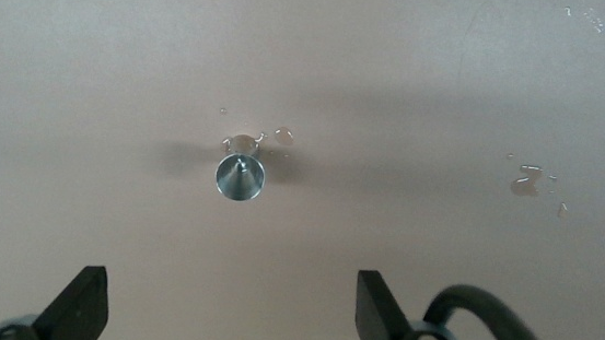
Query: How far ahead of your fingertips is the jigger, counting only the way the gripper faces?
Result: The gripper's remaining advance to be level with the jigger is 0.259 meters.
